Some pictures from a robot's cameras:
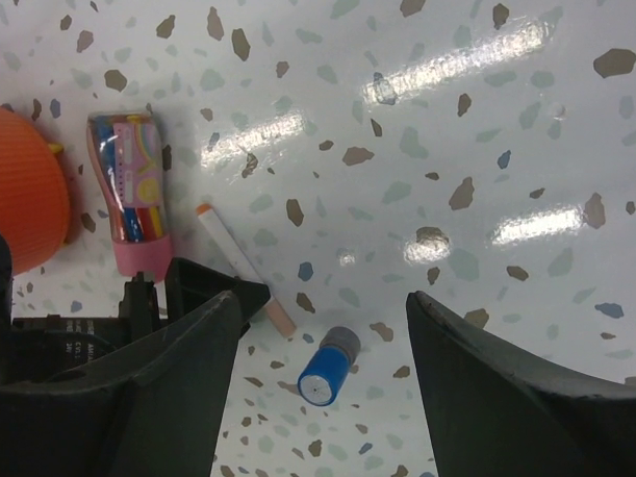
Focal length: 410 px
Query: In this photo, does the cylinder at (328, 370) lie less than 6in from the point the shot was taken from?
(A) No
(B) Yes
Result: (A) No
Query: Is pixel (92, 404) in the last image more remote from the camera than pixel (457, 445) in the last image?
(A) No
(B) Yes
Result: (A) No
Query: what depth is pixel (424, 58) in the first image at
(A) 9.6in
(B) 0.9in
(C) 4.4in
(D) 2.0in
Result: (A) 9.6in
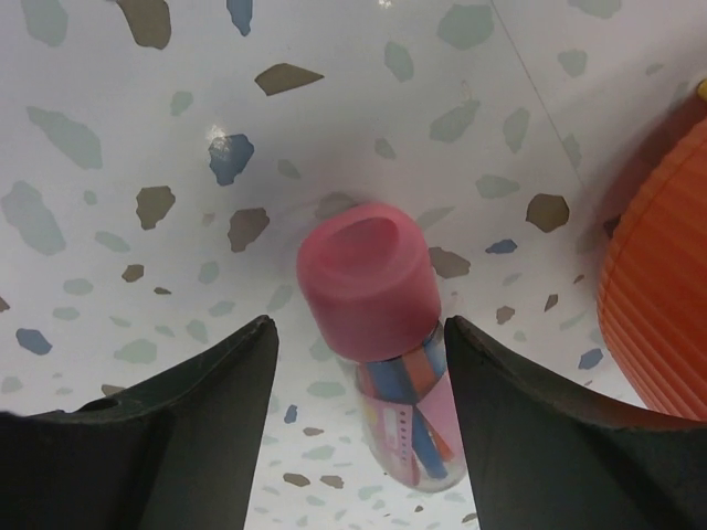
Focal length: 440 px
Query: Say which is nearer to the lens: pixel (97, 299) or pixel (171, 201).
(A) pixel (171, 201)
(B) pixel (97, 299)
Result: (A) pixel (171, 201)
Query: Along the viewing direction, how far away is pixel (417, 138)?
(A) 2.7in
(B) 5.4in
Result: (B) 5.4in
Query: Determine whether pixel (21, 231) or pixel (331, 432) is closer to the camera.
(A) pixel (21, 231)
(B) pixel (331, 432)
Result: (A) pixel (21, 231)
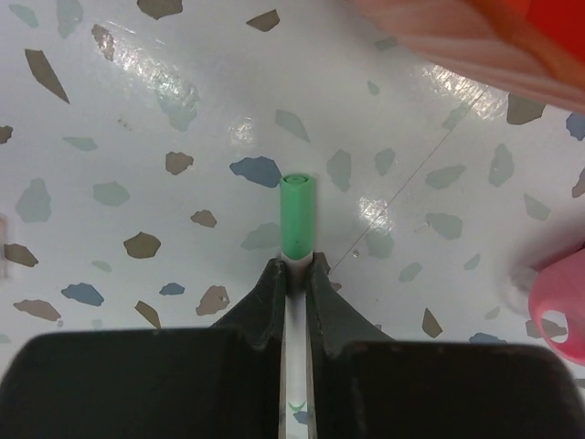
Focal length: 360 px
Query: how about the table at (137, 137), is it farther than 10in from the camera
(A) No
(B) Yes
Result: (A) No
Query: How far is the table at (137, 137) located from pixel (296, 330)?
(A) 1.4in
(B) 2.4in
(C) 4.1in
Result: (C) 4.1in
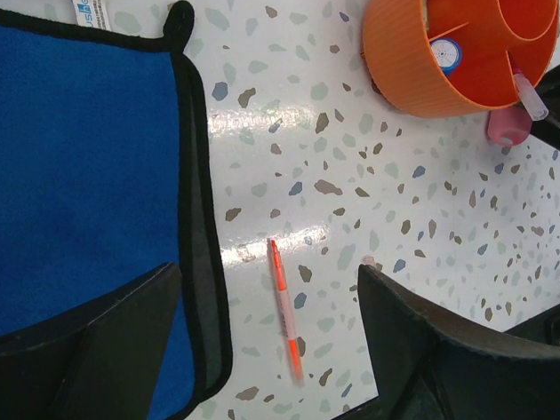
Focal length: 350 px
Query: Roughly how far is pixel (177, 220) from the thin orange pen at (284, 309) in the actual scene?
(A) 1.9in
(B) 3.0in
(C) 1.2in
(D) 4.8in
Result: (D) 4.8in
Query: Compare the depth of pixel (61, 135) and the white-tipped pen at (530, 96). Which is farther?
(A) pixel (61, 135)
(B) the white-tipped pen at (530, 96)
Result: (B) the white-tipped pen at (530, 96)
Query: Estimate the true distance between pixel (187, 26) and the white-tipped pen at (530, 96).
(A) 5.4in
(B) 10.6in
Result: (B) 10.6in
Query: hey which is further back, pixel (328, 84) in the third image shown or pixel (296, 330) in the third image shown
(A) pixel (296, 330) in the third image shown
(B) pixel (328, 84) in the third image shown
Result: (A) pixel (296, 330) in the third image shown
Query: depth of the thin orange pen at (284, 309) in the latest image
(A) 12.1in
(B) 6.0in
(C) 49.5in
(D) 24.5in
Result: (A) 12.1in
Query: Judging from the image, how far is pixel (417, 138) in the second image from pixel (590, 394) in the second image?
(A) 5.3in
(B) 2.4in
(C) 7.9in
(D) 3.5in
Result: (D) 3.5in
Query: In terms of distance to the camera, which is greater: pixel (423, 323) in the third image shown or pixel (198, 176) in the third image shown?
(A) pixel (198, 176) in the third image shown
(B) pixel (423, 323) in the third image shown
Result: (B) pixel (423, 323) in the third image shown
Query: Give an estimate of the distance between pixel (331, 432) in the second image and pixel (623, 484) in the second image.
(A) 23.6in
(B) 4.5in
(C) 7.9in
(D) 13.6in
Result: (C) 7.9in
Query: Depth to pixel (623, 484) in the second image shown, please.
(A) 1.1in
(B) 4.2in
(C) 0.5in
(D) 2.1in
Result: (D) 2.1in
